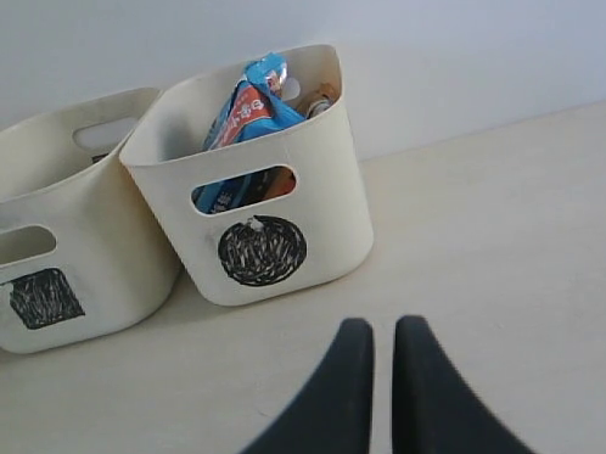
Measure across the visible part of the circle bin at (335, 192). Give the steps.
Real span ≈ 15.6 cm
Edges: (152, 208), (354, 153)
Span in the image = √((354 - 152)² + (208 - 153)²) = 209 px
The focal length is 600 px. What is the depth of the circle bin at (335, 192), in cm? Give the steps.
Distance from the camera = focal length · real span / span in the image = 600 · 15.6 / 209 = 44.8 cm
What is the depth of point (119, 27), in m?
0.611
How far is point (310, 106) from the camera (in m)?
0.565
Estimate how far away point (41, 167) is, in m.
0.647
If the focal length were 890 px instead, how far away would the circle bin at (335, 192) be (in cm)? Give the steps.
Distance from the camera = focal length · real span / span in the image = 890 · 15.6 / 209 = 66.4 cm
